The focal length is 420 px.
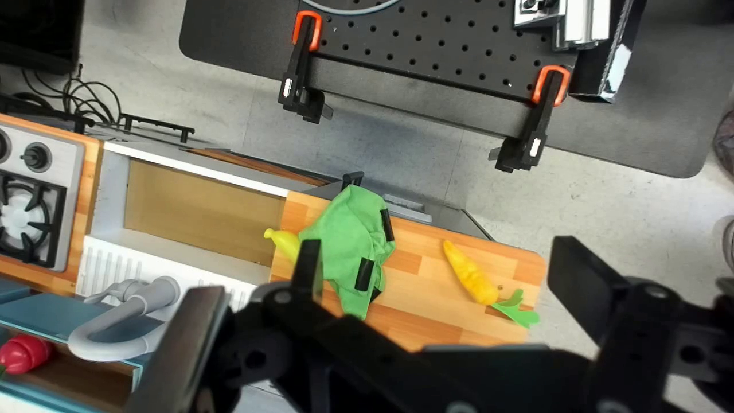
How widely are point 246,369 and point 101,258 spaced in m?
0.74

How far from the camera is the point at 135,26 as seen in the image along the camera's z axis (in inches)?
50.09

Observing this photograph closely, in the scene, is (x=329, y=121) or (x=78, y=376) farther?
(x=329, y=121)

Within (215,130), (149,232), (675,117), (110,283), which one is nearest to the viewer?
(675,117)

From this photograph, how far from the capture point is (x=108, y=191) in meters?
0.74

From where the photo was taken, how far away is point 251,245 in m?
0.78

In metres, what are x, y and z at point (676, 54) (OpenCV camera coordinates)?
(0.314, -0.155, 0.426)

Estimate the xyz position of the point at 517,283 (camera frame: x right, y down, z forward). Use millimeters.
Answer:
(217, 110, 605)

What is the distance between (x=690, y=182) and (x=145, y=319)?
4.134ft

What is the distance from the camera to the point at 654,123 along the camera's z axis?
0.44m

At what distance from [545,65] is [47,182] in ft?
2.47

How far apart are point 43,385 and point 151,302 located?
6.19 inches

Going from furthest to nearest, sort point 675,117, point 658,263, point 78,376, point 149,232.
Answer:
point 658,263
point 149,232
point 78,376
point 675,117

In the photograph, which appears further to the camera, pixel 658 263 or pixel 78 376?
pixel 658 263

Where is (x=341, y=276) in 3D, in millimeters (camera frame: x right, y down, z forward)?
(-35, 99, 599)

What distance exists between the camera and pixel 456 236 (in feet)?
2.03

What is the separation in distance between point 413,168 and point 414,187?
5.4 centimetres

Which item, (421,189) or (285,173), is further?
(421,189)

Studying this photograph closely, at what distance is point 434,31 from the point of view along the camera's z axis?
0.45m

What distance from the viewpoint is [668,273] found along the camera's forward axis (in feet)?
3.62

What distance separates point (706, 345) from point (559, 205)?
1106mm

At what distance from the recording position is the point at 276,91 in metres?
1.23

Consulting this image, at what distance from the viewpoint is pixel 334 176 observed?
1215mm
